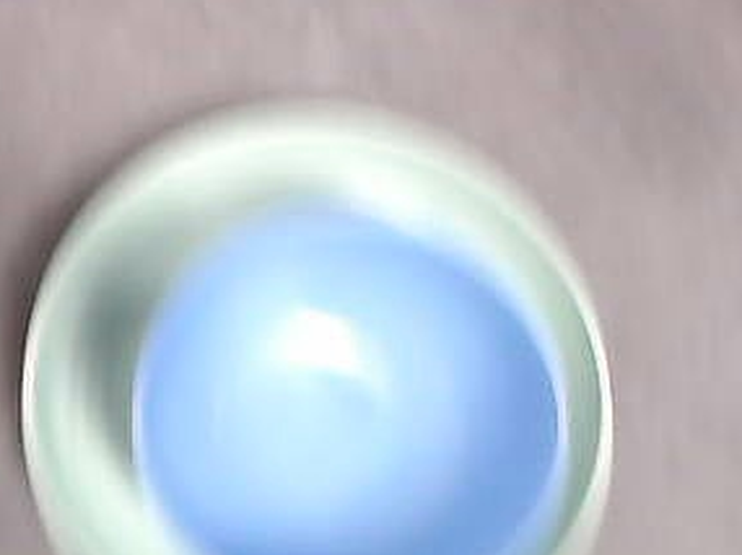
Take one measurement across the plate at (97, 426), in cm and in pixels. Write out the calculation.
True span ≈ 20.0 cm
Edge pixels: (22, 412), (610, 412)
Apparent span = 610 - 22 = 588 px
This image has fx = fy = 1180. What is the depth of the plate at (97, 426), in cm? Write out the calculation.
Depth = focal length * true span / apparent span = 1180 * 20.0 / 588 = 40.1 cm
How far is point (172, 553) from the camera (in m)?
0.391
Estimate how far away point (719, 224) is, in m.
0.445
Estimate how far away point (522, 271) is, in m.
0.419
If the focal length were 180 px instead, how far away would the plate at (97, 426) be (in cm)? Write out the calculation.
Depth = focal length * true span / apparent span = 180 * 20.0 / 588 = 6.1 cm
